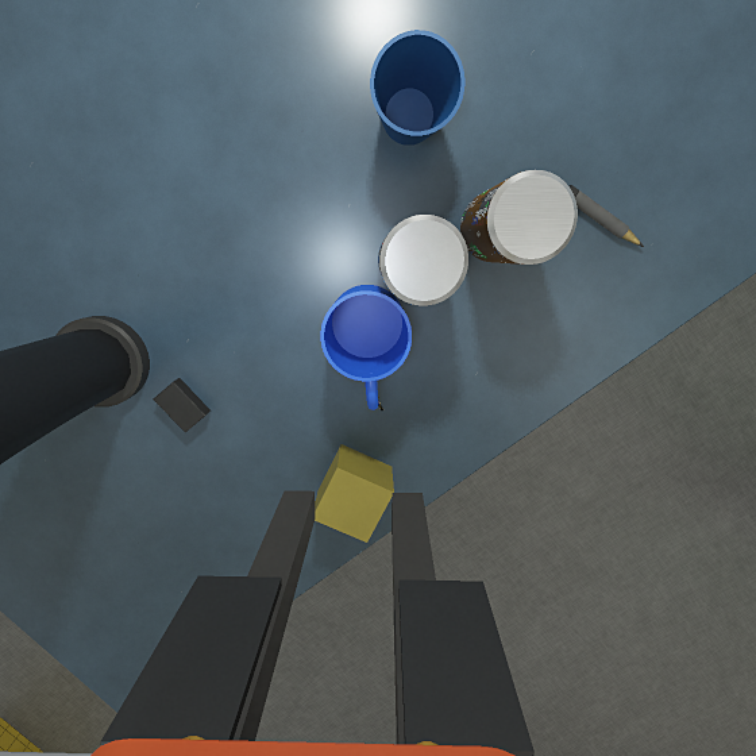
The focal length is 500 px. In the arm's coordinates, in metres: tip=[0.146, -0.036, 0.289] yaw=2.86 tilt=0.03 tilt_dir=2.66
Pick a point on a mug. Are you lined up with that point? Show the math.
Mug: pixel (366, 336)
Going straight down, the gripper lands at: (365, 341)
Error right in the picture ≈ 0.001 m
Error up in the picture ≈ 0.005 m
Picture right, in the arm's axes = (cos(yaw), sin(yaw)) = (cos(2.86), sin(2.86)) = (-0.961, 0.278)
Picture up, in the arm's axes = (-sin(yaw), cos(yaw)) = (-0.278, -0.961)
Move = error right × picture right + error up × picture up = 0.001 × (-0.961, 0.278) + 0.005 × (-0.278, -0.961) = (-0.002, -0.005) m
Target = tip + move = (0.146, -0.036) + (-0.002, -0.005) = (0.144, -0.041) m
Distance to move = √((-0.002)² + (-0.005)²) = 0.005 m
Lined up (within 0.02 m)? 0.005 < 0.02, so yes
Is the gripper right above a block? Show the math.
Block: pixel (181, 404)
Going straight down, the gripper lands at: (365, 341)
Error right in the picture ≈ -0.184 m
Error up in the picture ≈ -0.063 m
Picture right, in the arm's axes = (cos(yaw), sin(yaw)) = (cos(2.86), sin(2.86)) = (-0.961, 0.278)
Picture up, in the arm's axes = (-sin(yaw), cos(yaw)) = (-0.278, -0.961)
Move = error right × picture right + error up × picture up = -0.184 × (-0.961, 0.278) + (-0.063) × (-0.278, -0.961) = (0.194, 0.009) m
Target = tip + move = (0.146, -0.036) + (0.194, 0.009) = (0.340, -0.027) m
Distance to move = √(0.194² + 0.009²) = 0.194 m
Lined up (within 0.02 m)? 0.194 ≥ 0.02, so no
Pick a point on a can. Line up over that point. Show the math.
Can: pixel (423, 259)
Going straight down, the gripper lands at: (365, 341)
Error right in the picture ≈ 0.043 m
Error up in the picture ≈ 0.081 m
Picture right, in the arm's axes = (cos(yaw), sin(yaw)) = (cos(2.86), sin(2.86)) = (-0.961, 0.278)
Picture up, in the arm's axes = (-sin(yaw), cos(yaw)) = (-0.278, -0.961)
Move = error right × picture right + error up × picture up = 0.043 × (-0.961, 0.278) + 0.081 × (-0.278, -0.961) = (-0.064, -0.066) m
Target = tip + move = (0.146, -0.036) + (-0.064, -0.066) = (0.082, -0.102) m
Distance to move = √((-0.064)² + (-0.066)²) = 0.092 m
Already lined up (within 0.02 m)? 0.092 ≥ 0.02, so no
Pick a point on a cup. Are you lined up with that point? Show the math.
Cup: pixel (416, 85)
Going straight down, the gripper lands at: (365, 341)
Error right in the picture ≈ 0.044 m
Error up in the picture ≈ 0.229 m
Picture right, in the arm's axes = (cos(yaw), sin(yaw)) = (cos(2.86), sin(2.86)) = (-0.961, 0.278)
Picture up, in the arm's axes = (-sin(yaw), cos(yaw)) = (-0.278, -0.961)
Move = error right × picture right + error up × picture up = 0.044 × (-0.961, 0.278) + 0.229 × (-0.278, -0.961) = (-0.106, -0.208) m
Target = tip + move = (0.146, -0.036) + (-0.106, -0.208) = (0.040, -0.244) m
Distance to move = √((-0.106)² + (-0.208)²) = 0.233 m
Lined up (within 0.02 m)? 0.233 ≥ 0.02, so no
